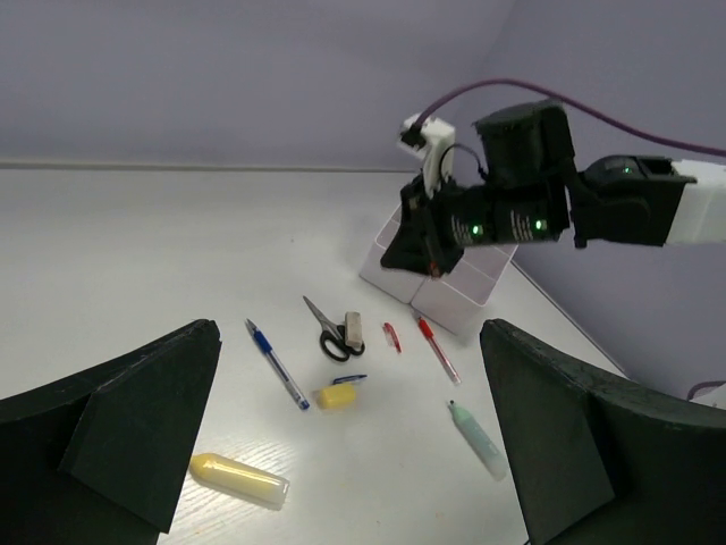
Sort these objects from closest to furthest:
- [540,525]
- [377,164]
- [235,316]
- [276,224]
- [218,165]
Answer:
[540,525] → [235,316] → [276,224] → [218,165] → [377,164]

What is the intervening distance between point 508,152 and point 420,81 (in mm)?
641

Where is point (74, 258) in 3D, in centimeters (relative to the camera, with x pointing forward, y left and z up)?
(51.5, 34.2, 2.4)

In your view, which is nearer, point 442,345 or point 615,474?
point 615,474

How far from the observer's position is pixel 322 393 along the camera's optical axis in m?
0.498

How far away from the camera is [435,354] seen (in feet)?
2.073

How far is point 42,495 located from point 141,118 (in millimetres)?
724

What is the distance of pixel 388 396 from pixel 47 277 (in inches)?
16.13

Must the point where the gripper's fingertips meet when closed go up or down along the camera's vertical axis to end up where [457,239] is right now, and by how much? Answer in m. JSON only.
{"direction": "up", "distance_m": 0.054}

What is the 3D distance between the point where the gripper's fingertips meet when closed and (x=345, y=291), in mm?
508

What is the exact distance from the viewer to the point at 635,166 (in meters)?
0.357

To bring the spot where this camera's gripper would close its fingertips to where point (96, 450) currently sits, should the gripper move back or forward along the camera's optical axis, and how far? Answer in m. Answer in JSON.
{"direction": "back", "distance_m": 0.066}

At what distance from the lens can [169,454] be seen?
113 mm

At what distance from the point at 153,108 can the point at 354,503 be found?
2.033 feet

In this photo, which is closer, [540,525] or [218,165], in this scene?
[540,525]

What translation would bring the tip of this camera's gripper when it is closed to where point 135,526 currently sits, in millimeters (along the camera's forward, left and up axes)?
(-52, 45, -39)

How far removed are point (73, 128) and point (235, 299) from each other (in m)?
0.356

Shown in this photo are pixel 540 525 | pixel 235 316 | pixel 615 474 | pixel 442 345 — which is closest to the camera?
pixel 615 474

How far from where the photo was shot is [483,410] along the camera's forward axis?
0.590 m

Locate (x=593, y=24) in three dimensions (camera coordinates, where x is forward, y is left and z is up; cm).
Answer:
(78.7, -40.8, 45.6)

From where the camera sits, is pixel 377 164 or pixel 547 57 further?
pixel 377 164

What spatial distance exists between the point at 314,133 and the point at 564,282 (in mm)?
582

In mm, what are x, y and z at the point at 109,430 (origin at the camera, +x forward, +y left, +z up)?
(87, 51, -30)

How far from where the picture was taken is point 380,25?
2.539ft

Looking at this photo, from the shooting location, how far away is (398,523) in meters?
0.435

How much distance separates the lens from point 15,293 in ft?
1.493

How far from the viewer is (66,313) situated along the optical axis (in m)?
0.461
